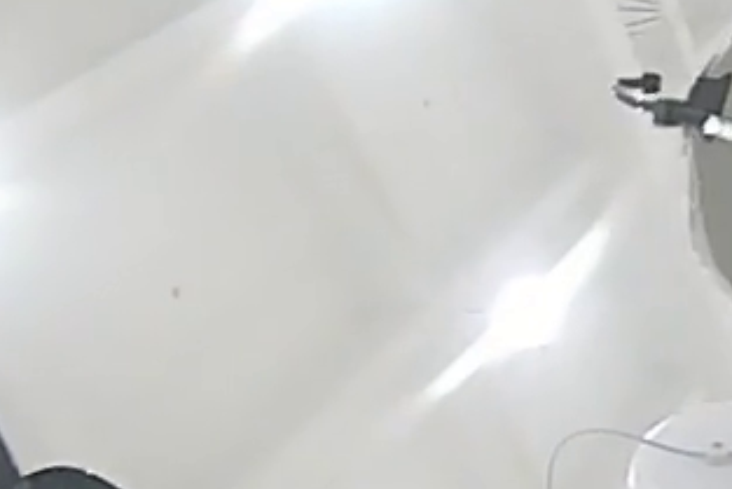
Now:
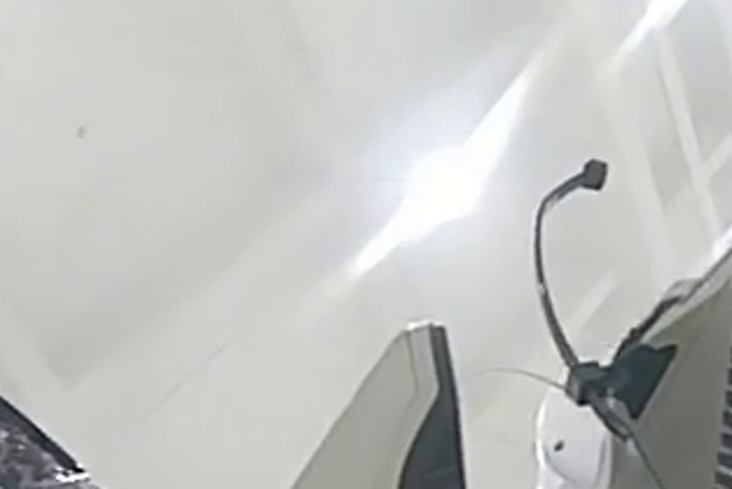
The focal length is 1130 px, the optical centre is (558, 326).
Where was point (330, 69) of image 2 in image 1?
[407, 206]
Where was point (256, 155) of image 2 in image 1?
[342, 295]
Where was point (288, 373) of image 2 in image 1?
out of view
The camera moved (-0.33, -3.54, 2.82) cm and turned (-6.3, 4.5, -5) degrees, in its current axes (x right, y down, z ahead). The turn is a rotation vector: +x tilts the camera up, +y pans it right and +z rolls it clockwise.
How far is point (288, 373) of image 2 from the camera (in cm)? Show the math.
Match in image 1: out of view, so can't triangulate
Estimated depth: about 406.6 cm
